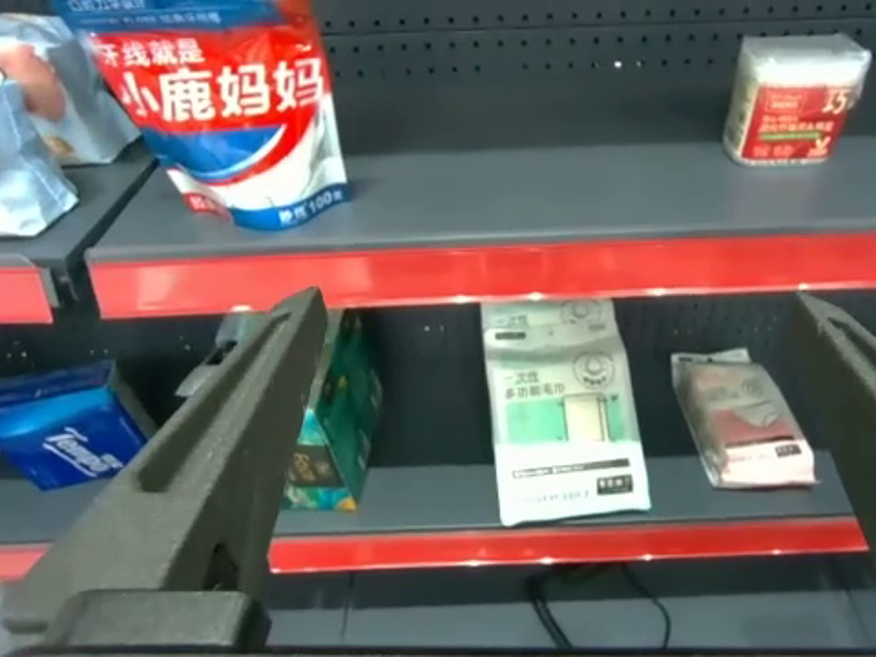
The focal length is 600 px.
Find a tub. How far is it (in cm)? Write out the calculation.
Pixel: (794, 101)
Opposite edges: (797, 35), (797, 163)
Size in the image = 163 - 35 = 128 px
Physical size ≈ 9.7 cm
Depth = focal length × physical size / size in the image = 600 × 9.7 / 128 = 45.5 cm
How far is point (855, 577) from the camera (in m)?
1.049
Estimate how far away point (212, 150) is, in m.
0.410
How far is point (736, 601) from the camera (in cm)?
102.7
